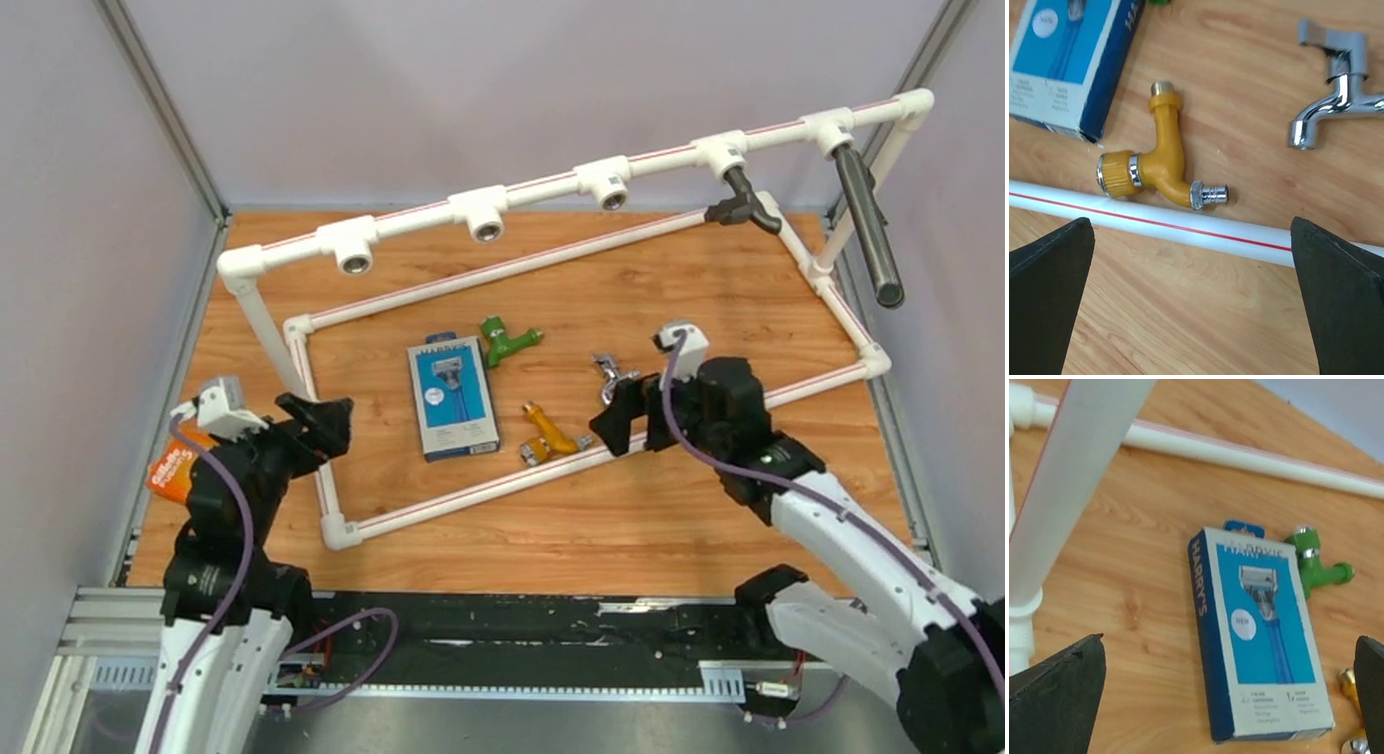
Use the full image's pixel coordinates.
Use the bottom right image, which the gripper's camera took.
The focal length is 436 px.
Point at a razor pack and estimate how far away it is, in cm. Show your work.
Pixel: (1255, 634)
Opposite edges: (1244, 529), (1273, 738)
Apparent size = √((1273 - 1244)² + (738 - 529)²) = 211 px
Actual size ≈ 20.2 cm
Distance from the camera = focal length × actual size / apparent size = 436 × 20.2 / 211 = 41.7 cm
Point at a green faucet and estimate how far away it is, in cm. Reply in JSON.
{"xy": [1316, 571], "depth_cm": 48.6}
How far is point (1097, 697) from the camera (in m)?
0.139
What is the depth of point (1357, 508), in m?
0.641
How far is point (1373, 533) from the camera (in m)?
0.637
